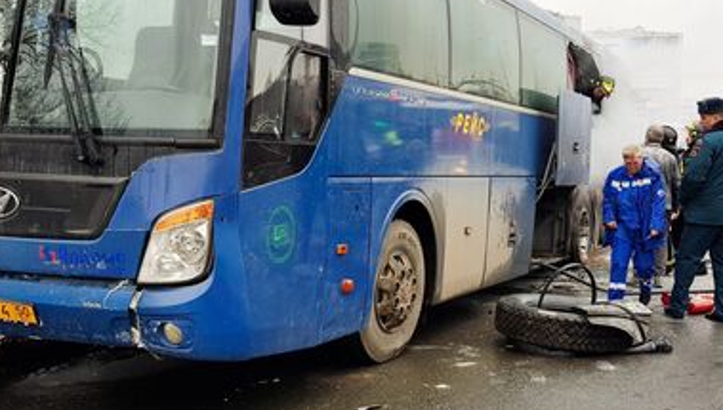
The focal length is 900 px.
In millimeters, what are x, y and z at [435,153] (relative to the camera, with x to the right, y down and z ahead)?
(558, -388, 6722)

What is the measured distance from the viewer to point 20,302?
4.54 m

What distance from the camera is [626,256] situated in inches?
340

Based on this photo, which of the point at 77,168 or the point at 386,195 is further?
the point at 386,195

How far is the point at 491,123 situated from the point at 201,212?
159 inches

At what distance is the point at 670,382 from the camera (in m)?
6.10

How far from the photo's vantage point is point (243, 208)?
14.8ft

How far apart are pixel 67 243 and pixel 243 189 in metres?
0.93

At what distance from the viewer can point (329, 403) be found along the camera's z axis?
5508 mm

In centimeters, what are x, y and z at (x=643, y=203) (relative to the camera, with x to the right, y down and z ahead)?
(269, -2, 855)

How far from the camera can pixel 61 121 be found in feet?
15.0

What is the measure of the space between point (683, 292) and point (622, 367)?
85.2 inches

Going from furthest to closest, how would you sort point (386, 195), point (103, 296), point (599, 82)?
1. point (599, 82)
2. point (386, 195)
3. point (103, 296)

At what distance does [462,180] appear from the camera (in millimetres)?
7234

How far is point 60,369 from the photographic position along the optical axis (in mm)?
6308

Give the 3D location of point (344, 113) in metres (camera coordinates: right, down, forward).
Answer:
(-0.10, -0.56, 5.42)

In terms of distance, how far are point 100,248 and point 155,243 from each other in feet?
0.98

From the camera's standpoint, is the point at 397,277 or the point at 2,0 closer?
the point at 2,0

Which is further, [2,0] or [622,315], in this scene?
[622,315]

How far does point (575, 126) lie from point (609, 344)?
387 cm

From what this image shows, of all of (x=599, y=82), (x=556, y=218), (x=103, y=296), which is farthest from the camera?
(x=599, y=82)

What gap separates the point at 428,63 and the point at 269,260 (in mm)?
2583

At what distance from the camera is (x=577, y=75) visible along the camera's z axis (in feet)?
39.1
